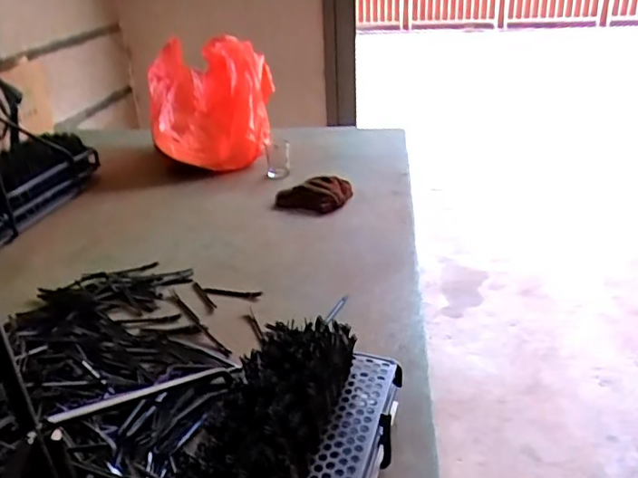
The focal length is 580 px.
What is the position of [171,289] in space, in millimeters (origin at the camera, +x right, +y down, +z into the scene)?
(-215, 73, 845)

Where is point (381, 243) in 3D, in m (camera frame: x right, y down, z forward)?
(0.101, 0.008, 0.926)

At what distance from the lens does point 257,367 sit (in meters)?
0.524

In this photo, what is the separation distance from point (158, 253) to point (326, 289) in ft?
0.993

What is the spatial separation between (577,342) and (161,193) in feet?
3.826

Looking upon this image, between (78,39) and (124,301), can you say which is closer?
(124,301)

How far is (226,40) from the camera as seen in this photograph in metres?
1.245

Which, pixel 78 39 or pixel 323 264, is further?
pixel 78 39

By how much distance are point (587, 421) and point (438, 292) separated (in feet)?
1.848

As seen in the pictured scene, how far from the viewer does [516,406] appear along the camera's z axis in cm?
136.2

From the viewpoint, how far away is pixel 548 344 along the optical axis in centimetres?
157.4

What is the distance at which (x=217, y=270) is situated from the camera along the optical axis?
2.887 feet

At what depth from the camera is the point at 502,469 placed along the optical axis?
1.213m

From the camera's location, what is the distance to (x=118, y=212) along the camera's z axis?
1.057 metres

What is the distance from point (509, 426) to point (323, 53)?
1.097 m

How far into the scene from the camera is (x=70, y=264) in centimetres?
92.8

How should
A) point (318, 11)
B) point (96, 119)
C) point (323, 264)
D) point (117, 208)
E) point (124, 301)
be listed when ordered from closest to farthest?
point (124, 301)
point (323, 264)
point (117, 208)
point (318, 11)
point (96, 119)

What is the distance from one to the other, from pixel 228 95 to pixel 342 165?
0.275 metres

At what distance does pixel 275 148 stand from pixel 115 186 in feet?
1.145

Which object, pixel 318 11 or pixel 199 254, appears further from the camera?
pixel 318 11

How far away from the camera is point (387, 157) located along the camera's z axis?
1181mm

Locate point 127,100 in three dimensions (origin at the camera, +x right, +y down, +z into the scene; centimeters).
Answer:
(-62.8, -45.3, 189.6)

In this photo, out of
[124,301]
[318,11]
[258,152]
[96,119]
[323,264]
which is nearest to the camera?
[124,301]
